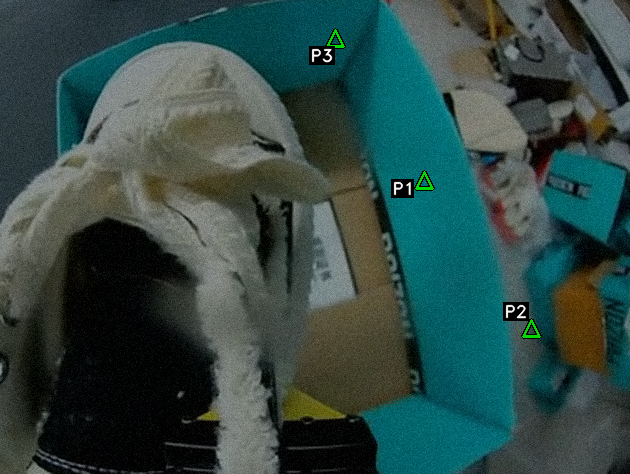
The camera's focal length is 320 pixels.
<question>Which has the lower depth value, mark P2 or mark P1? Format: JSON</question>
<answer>{"result": "mark P1"}</answer>
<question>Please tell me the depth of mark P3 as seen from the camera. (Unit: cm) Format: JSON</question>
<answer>{"result_cm": 27.8}</answer>
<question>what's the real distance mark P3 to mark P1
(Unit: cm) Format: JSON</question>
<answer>{"result_cm": 16.4}</answer>
